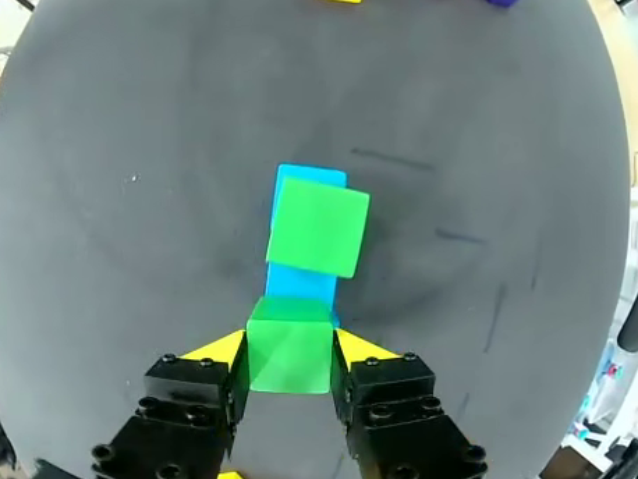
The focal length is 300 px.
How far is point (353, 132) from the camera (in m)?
0.15
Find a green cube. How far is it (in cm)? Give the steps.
Position in the image: (321, 219)
Opposite edges: (275, 218), (361, 236)
Span in pixels = √((361 − 275)² + (236 − 218)²) = 88 px
Physical span ≈ 2.9 cm
Depth = focal length × physical span ÷ span in pixels = 300 × 2.9 ÷ 88 = 9.9 cm
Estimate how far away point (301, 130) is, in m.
0.15
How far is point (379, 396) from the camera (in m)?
0.07
